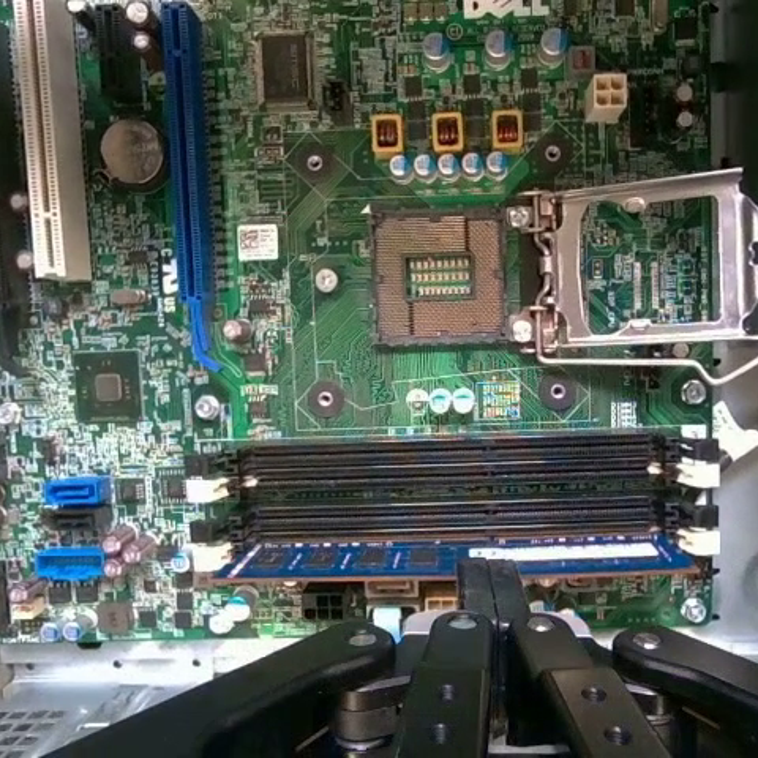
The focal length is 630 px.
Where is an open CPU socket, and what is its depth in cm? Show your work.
Position in the image: (439, 277)
Edge pixels: (439, 210), (439, 343)
Size in the image = 343 − 210 = 133 px
True size ≈ 4.2 cm
Depth = focal length × true size / size in the image = 630 × 4.2 / 133 = 19.9 cm
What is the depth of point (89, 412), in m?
0.20
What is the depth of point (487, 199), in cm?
19.6
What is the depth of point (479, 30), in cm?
19.3
